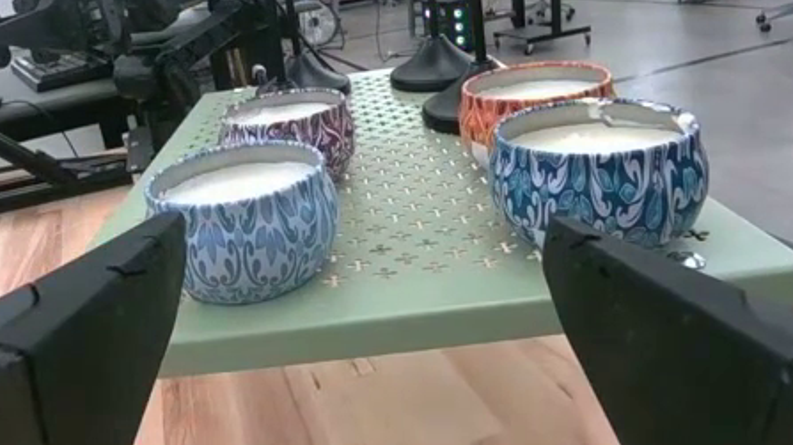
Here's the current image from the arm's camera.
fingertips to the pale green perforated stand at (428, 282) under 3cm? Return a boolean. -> false
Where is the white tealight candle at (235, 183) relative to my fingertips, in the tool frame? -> left: 3.6cm / down: 2.3cm / forward: 7.5cm
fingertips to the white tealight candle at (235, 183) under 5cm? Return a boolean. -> false
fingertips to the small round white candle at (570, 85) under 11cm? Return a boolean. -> false
